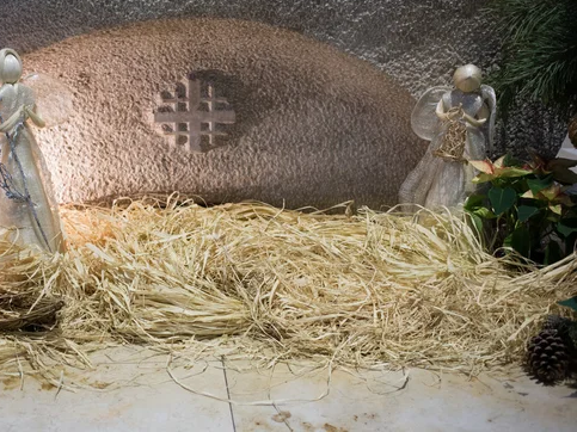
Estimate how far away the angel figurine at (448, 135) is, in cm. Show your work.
Opposite edges: (460, 66), (438, 209)
Physical size ≈ 31.2 cm
Size in pixels = √((460 - 438)² + (209 - 66)²) = 145 px
Focal length ≈ 790 px
Distance = focal length · physical size / size in pixels = 790 · 31.2 / 145 = 170.0 cm
